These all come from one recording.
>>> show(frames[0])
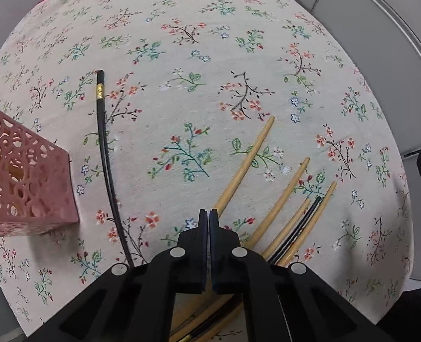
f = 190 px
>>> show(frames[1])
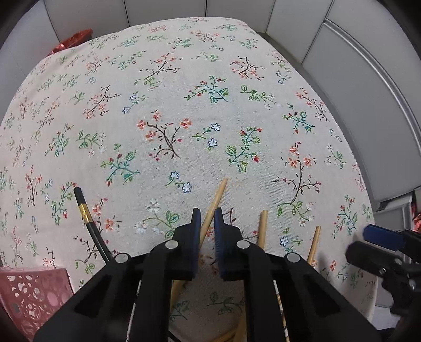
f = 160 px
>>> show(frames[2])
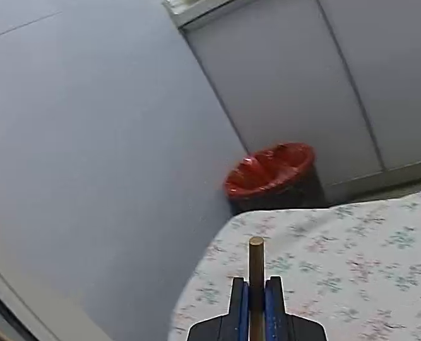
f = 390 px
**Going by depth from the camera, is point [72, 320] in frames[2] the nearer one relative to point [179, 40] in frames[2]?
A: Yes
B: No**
A

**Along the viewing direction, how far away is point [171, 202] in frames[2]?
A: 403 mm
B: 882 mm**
B

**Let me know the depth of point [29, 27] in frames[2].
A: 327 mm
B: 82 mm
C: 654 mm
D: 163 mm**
C

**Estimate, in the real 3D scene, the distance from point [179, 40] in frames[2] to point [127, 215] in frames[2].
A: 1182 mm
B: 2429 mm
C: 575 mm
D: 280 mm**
C

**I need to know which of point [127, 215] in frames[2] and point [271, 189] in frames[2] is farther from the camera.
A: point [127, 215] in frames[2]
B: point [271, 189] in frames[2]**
B

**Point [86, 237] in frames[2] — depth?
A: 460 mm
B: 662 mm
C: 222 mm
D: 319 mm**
B

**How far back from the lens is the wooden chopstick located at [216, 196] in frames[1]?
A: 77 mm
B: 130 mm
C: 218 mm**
B

